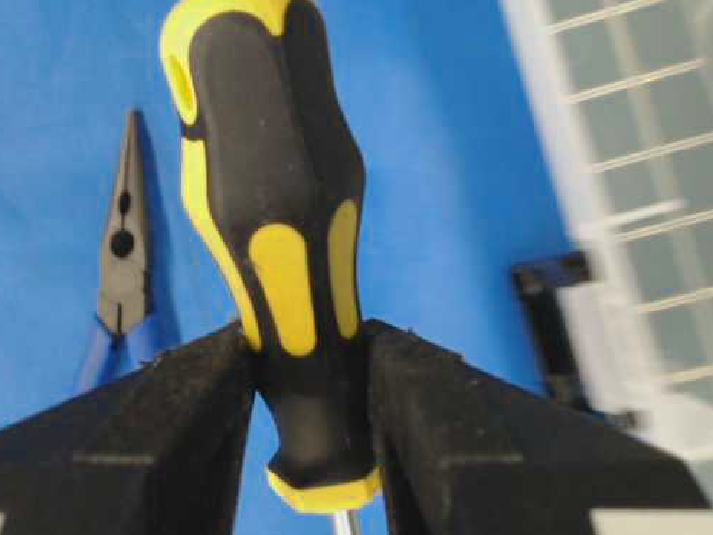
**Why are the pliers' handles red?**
The pliers' handles are actually blue, not red.

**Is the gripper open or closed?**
It is closed around the screwdriver's handle.

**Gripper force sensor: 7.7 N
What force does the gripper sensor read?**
The gripper force sensor reads 7.7 N.

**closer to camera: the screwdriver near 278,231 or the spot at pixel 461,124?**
screwdriver near 278,231

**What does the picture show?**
A gripper holds a black and yellow screwdriver above a blue surface, with a pair of pliers on the left and a clear compartment box on the right.

